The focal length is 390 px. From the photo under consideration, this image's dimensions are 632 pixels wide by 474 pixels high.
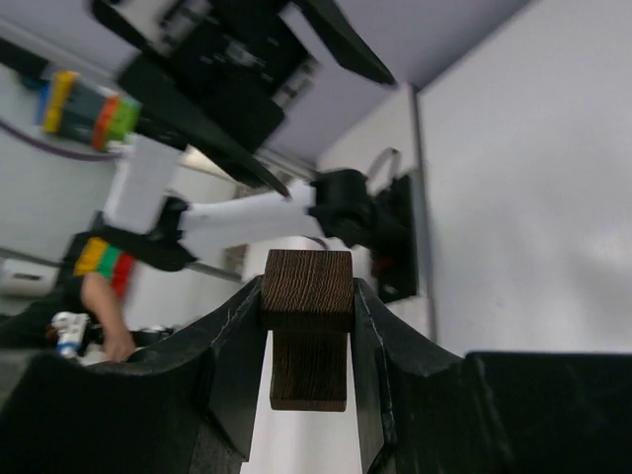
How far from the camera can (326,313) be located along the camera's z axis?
0.118 m

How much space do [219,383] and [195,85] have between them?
0.226 meters

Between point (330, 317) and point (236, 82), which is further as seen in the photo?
point (236, 82)

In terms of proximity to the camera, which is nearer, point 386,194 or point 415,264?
point 415,264

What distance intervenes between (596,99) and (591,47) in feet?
0.227

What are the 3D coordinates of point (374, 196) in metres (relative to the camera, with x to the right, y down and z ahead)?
(0.082, -0.063, 0.632)

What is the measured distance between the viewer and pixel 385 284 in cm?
54.1

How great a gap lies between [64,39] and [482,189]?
72.4cm

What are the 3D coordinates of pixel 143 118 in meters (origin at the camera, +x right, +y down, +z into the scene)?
(-0.166, -0.108, 0.356)

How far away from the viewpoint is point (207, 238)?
1.662 ft

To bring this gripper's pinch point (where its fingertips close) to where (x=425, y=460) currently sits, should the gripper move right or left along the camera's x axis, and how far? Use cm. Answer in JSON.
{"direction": "right", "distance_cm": 1.9}

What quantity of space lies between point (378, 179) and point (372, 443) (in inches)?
23.51

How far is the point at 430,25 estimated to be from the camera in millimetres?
607

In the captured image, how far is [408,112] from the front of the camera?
0.640m

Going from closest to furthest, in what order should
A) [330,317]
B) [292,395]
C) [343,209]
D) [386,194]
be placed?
[330,317], [292,395], [343,209], [386,194]

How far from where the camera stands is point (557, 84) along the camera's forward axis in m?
0.431

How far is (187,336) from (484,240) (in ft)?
1.359

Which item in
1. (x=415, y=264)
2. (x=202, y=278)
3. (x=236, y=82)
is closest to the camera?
(x=236, y=82)

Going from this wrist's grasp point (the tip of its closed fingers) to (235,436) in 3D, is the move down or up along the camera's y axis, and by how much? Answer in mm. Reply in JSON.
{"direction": "down", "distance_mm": 30}

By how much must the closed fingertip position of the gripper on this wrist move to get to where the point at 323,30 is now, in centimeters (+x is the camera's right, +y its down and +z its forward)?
(0.5, -13.9, 7.9)

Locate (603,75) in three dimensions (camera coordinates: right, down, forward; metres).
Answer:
(0.284, -0.162, 0.391)

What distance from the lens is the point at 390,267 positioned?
1.787 feet

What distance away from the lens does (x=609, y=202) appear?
0.346 meters

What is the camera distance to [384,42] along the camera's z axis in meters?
0.639

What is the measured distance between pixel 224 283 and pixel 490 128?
7.517 ft

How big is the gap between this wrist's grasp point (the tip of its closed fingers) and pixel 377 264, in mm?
425

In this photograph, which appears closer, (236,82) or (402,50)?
(236,82)
